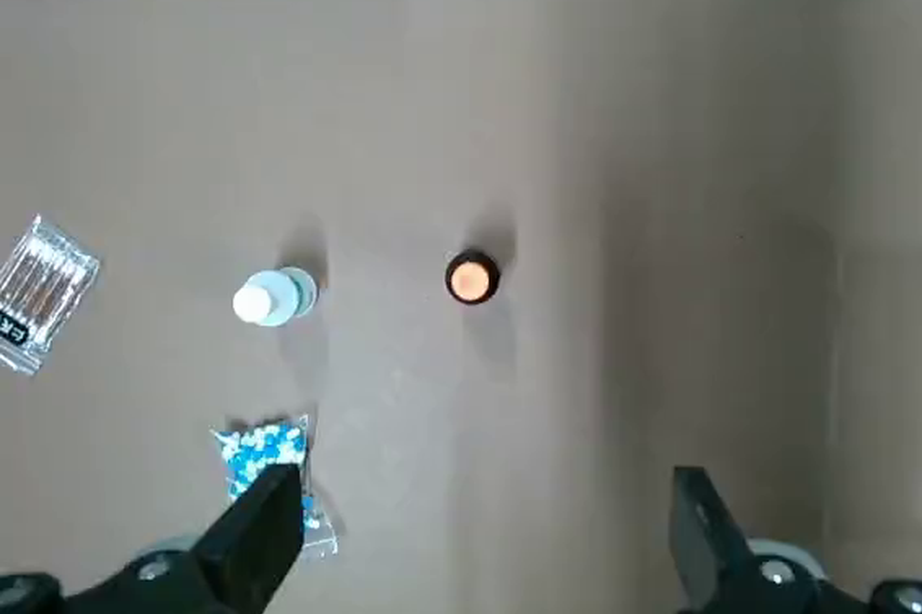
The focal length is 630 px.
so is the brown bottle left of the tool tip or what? yes
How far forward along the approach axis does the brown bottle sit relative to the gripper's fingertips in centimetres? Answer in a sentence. That'd be 34.2 cm.
